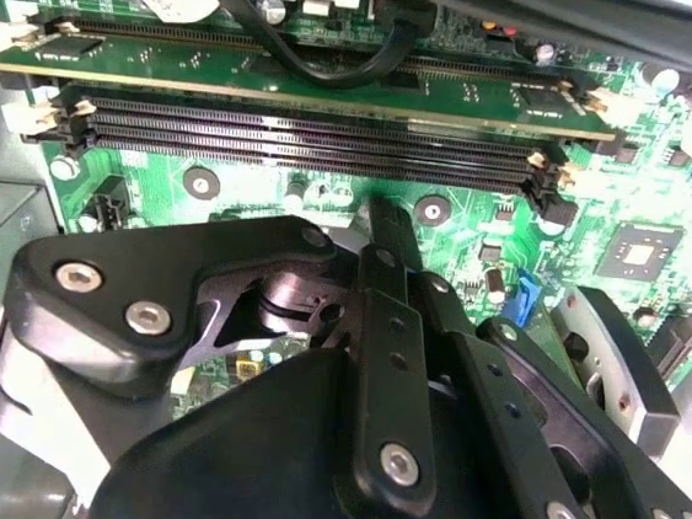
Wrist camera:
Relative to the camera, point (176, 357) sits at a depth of 70 mm.
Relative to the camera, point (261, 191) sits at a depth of 158 mm.
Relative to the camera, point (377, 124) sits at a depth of 138 mm.
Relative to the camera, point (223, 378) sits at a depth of 218 mm.
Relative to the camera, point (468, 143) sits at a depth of 137 mm.
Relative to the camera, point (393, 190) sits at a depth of 154 mm.
